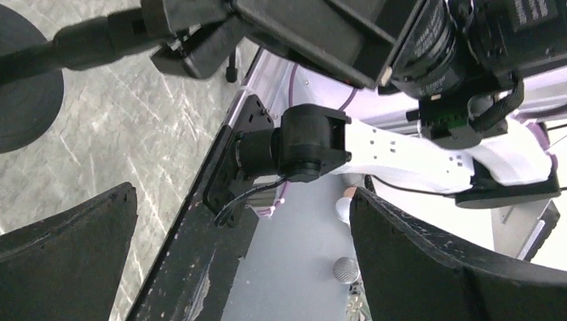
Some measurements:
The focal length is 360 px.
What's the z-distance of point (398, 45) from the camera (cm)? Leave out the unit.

16.9

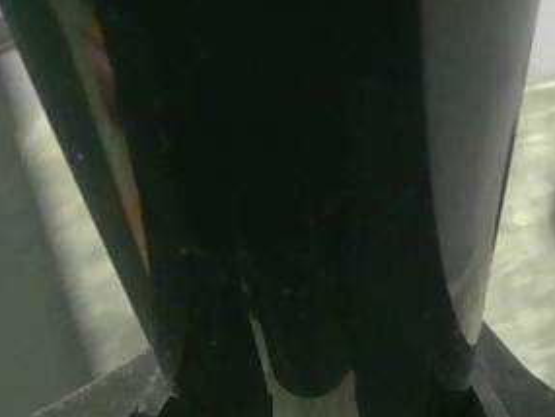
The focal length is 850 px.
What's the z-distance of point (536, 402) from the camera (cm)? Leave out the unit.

9.3

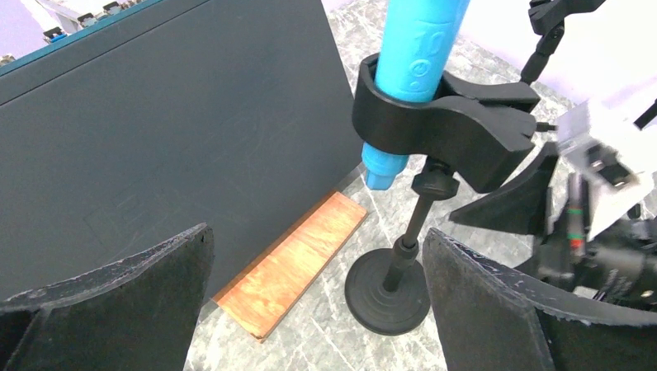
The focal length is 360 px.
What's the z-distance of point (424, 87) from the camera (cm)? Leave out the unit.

17.2

